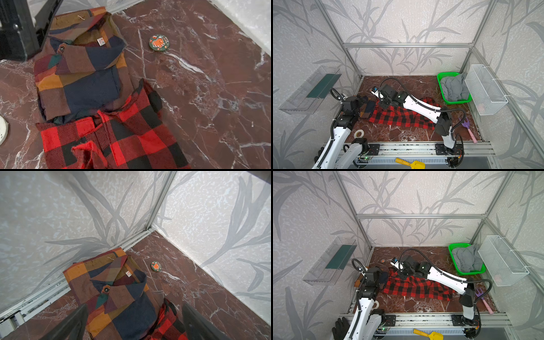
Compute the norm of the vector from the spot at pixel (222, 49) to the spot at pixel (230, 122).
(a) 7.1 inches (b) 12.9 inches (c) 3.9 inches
(a) 7.1 inches

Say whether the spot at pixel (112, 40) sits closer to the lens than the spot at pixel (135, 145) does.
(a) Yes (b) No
(b) No

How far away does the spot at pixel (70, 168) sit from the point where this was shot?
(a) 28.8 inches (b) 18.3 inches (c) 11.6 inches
(c) 11.6 inches

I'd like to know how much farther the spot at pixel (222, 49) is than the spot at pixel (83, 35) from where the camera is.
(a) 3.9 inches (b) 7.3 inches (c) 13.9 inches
(a) 3.9 inches

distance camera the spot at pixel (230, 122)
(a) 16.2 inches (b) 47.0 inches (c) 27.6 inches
(a) 16.2 inches

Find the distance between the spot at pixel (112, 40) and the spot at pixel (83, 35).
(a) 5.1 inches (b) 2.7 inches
(b) 2.7 inches

